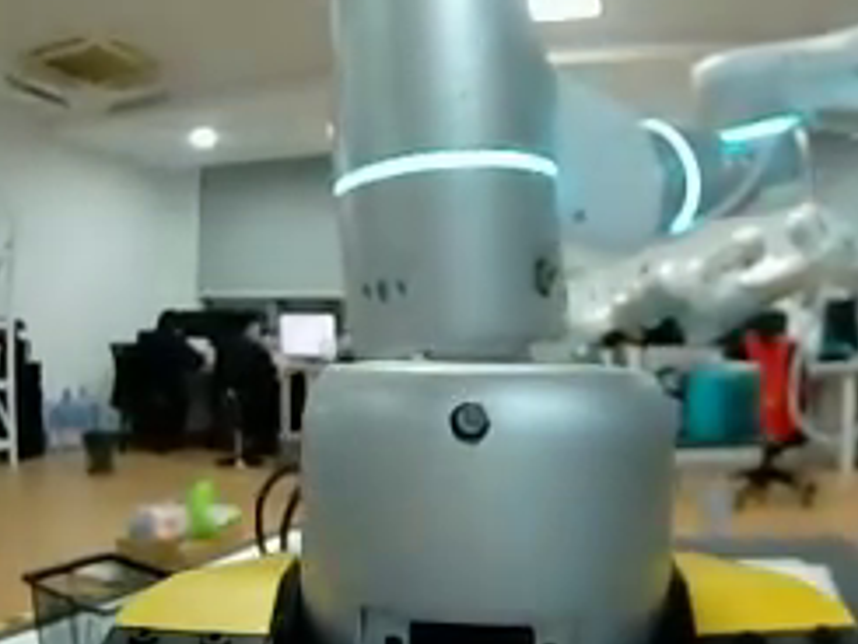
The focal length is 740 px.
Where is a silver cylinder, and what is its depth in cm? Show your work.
Position in the image: (446, 148)
Endpoints: (339, 147), (556, 137)
Apparent span = sqrt((556 - 339)^2 + (147 - 137)^2) = 217 px
Physical span ≈ 9.3 cm
Depth = focal length * physical span / apparent span = 740 * 9.3 / 217 = 31.7 cm
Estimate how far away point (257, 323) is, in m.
5.604
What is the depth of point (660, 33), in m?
3.912
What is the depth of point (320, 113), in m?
4.925
